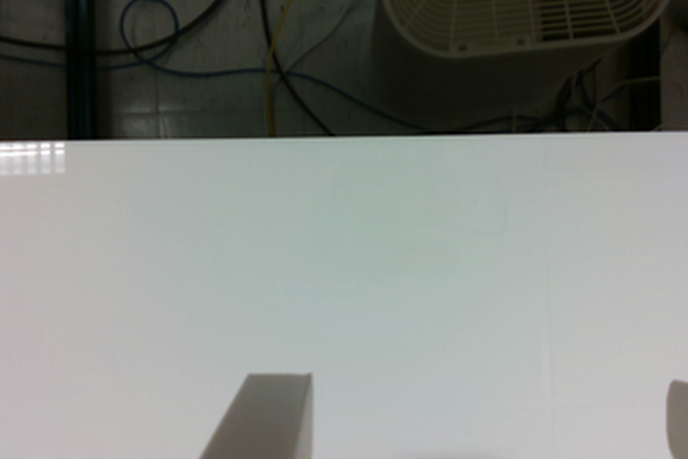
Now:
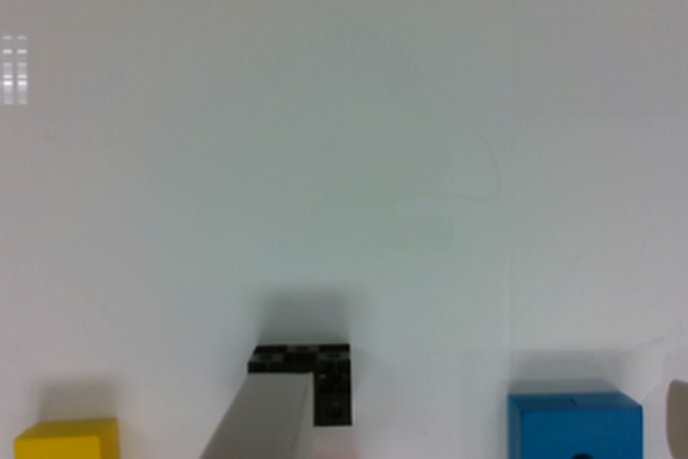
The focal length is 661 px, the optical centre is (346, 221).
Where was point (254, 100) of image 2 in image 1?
[390, 274]
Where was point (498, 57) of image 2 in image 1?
[629, 226]
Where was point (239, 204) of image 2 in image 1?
[377, 376]
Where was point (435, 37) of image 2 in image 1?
[567, 209]
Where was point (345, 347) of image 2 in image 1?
out of view
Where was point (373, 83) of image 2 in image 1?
[506, 254]
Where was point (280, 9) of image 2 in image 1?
[414, 187]
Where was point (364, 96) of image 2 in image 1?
[498, 267]
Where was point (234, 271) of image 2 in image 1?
[374, 442]
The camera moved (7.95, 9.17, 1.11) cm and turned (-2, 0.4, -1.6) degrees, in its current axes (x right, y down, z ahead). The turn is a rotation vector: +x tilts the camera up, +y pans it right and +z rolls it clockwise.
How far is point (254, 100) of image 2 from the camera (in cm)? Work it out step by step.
Match in image 1: (390, 274)
Lens distortion: small
Without the rotation = (390, 274) rotated by (2, -0.4, 1.6) degrees = (384, 252)
Shift in y = 252 - 100 = 152 px
Pixels from centre = 252 - 221 = 31 px
Depth = (focal length × move down - pixels from centre × move ahead) / shift = (661 × 9.17 - 31 × 1.11) / 152 = (6061.37 - 34.41) / 152 = 6026.96 / 152 = 39.7 cm
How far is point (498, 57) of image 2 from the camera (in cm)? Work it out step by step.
Match in image 1: (629, 226)
Lens distortion: small
Without the rotation = (629, 226) rotated by (2, -0.4, 1.6) degrees = (624, 211)
Shift in y = 211 - 57 = 154 px
Pixels from centre = 211 - 221 = -10 px
Depth = (focal length × move down - pixels from centre × move ahead) / shift = (661 × 9.17 - (-10) × 1.11) / 154 = (6061.37 - (-11.1)) / 154 = 6072.47 / 154 = 39.4 cm
